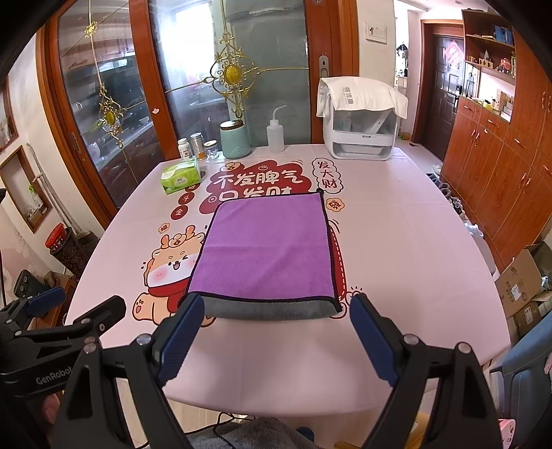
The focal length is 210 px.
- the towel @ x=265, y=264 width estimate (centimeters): 29.4
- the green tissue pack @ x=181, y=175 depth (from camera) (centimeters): 62.7
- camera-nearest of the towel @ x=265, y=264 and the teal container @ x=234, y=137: towel
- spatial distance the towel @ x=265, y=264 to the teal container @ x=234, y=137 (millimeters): 527
